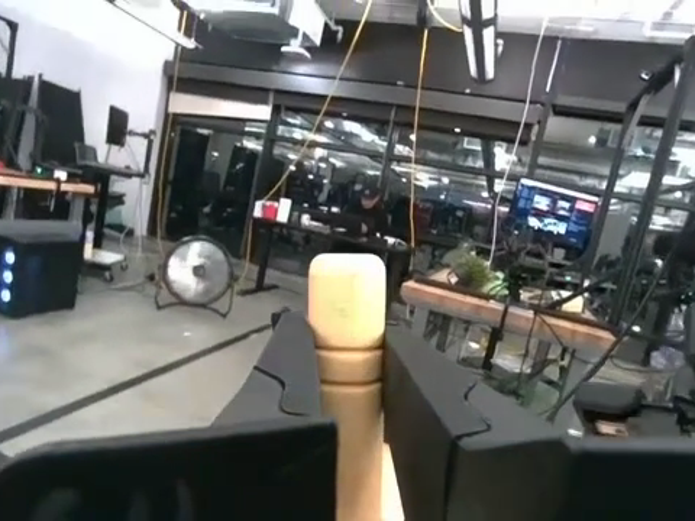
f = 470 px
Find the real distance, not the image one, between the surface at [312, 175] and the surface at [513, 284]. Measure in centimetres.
329.7
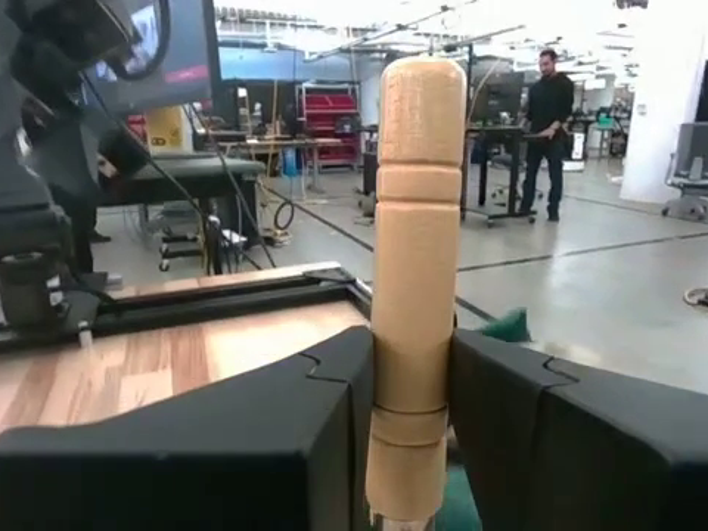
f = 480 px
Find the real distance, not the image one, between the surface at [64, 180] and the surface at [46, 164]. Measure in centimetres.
2.7
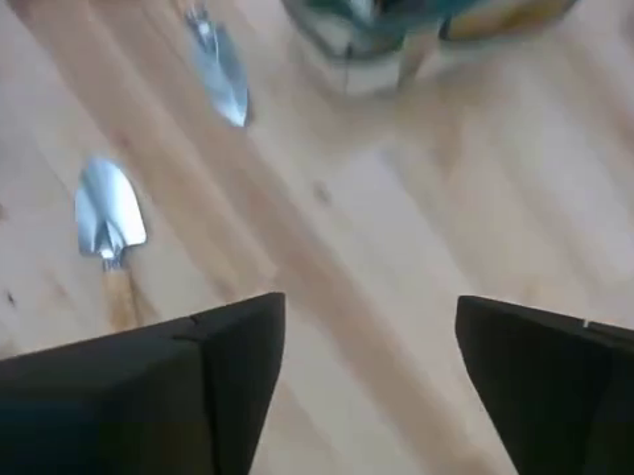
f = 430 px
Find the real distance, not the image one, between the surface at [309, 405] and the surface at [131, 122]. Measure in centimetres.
24.0
